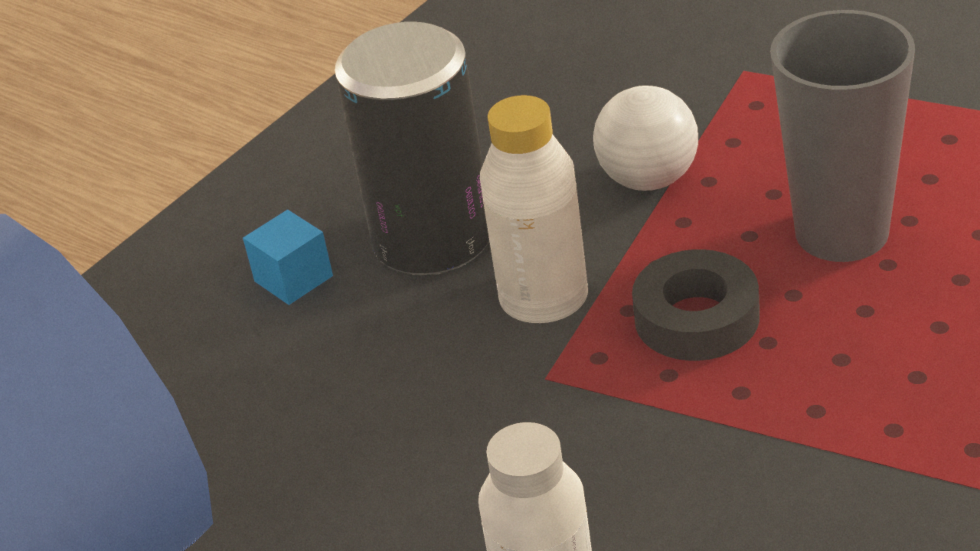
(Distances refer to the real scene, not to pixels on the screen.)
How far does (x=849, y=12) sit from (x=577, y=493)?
30.6cm

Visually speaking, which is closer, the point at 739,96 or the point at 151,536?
the point at 151,536

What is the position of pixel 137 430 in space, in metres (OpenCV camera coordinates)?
(-0.072, 0.032, 0.376)

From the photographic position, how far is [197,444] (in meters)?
0.900

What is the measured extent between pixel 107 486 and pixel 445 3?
839 mm

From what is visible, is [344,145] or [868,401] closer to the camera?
[868,401]

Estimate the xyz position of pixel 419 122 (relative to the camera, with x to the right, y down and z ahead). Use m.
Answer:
(-0.035, -0.076, 0.909)

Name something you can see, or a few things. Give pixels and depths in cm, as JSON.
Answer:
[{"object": "ball", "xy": [645, 138], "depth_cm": 97.0}, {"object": "can", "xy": [415, 146], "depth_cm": 91.8}]

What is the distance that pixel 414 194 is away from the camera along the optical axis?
3.074 ft

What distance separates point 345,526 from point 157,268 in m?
0.234

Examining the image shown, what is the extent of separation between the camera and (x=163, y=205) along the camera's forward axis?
7.696ft

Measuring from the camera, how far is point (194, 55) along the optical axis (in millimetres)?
2610

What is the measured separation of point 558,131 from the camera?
1.062 m

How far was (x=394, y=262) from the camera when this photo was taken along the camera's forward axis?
973 millimetres

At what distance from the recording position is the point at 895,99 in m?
0.877

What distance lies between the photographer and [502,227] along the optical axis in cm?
90.3

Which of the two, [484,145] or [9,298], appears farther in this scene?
[484,145]

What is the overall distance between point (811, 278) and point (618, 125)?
132mm
